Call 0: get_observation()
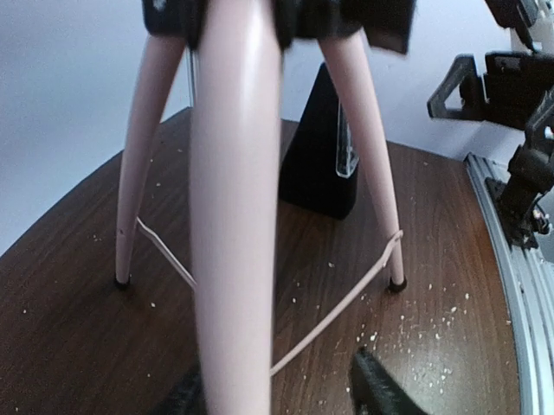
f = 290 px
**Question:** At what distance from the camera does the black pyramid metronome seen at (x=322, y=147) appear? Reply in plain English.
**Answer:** 35.5 centimeters from the camera.

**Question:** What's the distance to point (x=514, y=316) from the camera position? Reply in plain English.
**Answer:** I'd say 27.9 centimeters.

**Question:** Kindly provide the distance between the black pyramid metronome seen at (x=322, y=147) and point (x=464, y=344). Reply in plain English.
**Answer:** I'd say 28.9 centimeters.

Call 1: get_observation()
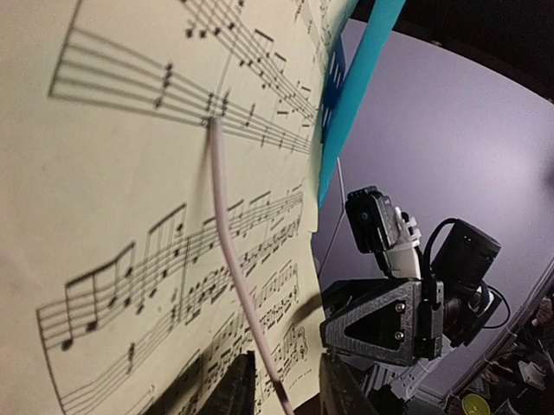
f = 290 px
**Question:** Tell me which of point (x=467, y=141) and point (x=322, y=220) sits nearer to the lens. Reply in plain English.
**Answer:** Point (x=467, y=141).

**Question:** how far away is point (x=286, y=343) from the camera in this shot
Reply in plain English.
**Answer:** Looks like 16.3 centimeters.

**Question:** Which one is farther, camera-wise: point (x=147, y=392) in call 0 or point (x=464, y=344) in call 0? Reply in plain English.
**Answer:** Point (x=464, y=344) in call 0.

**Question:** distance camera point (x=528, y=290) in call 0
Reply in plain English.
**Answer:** Point (x=528, y=290) in call 0 sits about 30.8 centimeters away.

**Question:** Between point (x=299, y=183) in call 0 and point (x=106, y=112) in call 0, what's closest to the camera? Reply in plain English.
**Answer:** The nearer one is point (x=299, y=183) in call 0.

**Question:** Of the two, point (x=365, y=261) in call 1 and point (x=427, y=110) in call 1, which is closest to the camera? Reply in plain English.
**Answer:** Point (x=427, y=110) in call 1 is nearer the lens.

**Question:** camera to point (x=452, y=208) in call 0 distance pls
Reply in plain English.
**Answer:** That's 43.8 centimeters.

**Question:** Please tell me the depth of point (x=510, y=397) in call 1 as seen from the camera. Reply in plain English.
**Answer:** Depth: 57.3 centimeters.

